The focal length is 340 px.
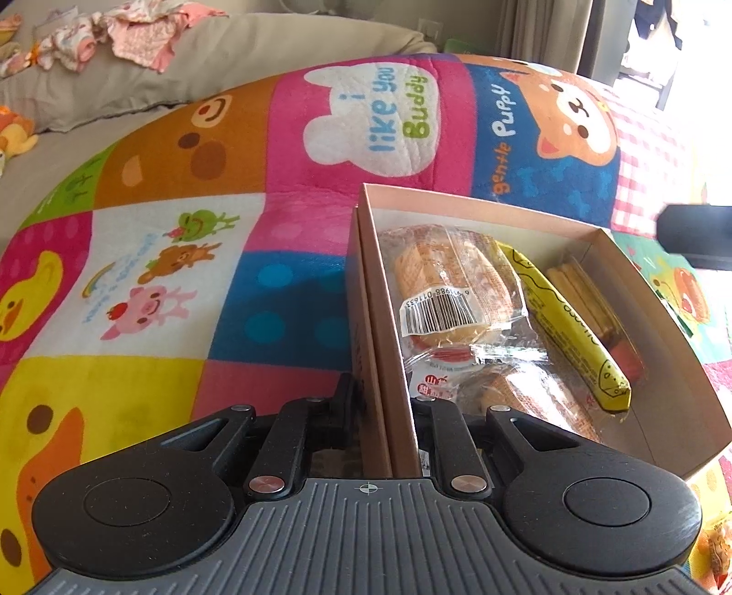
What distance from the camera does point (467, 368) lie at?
14.2cm

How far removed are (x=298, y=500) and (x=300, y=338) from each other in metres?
0.133

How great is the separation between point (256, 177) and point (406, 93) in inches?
6.48

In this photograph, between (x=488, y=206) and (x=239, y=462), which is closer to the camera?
(x=239, y=462)

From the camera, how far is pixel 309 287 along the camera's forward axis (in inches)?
8.43

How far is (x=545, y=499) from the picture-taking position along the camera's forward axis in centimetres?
5.1

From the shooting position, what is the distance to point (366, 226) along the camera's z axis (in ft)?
0.509

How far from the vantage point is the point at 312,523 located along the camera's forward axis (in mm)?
49

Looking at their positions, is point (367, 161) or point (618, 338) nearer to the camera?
point (618, 338)

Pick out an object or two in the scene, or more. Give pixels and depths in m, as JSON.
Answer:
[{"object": "yellow cheese stick packet", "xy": [572, 330], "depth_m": 0.163}, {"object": "wrapped bread", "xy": [449, 284], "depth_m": 0.154}, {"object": "pink cardboard box", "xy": [659, 311], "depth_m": 0.157}]

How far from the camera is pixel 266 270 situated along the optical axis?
0.222 meters

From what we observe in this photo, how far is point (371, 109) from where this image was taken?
28.2 centimetres

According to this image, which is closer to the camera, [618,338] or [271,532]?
[271,532]

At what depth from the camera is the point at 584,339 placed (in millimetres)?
157

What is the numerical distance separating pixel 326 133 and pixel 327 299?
0.173 meters

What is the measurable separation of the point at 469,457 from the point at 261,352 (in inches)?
5.25

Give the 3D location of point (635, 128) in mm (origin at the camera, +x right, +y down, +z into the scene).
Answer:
(355, -228, 298)

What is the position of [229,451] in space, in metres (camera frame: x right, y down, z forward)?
(-0.032, 0.035, 0.069)
